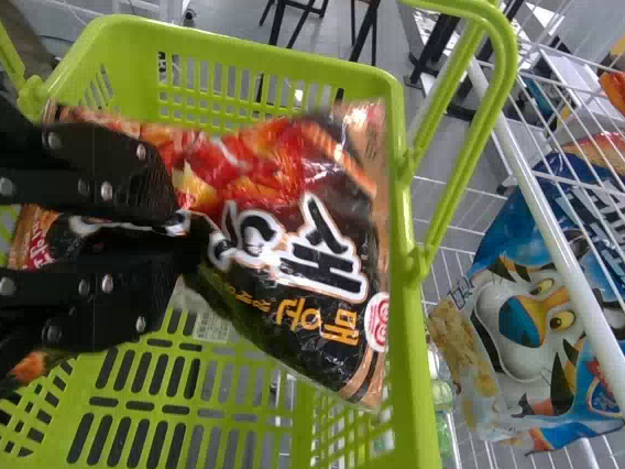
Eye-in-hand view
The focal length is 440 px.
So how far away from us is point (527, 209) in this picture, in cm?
45 cm or so.
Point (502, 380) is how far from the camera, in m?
Around 0.42 m.
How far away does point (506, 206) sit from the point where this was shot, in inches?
The camera is 19 in from point (506, 206).
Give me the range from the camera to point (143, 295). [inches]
Roughly 6 in from the viewpoint.
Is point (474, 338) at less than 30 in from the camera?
yes
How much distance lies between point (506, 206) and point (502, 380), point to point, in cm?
Straight line: 19 cm.
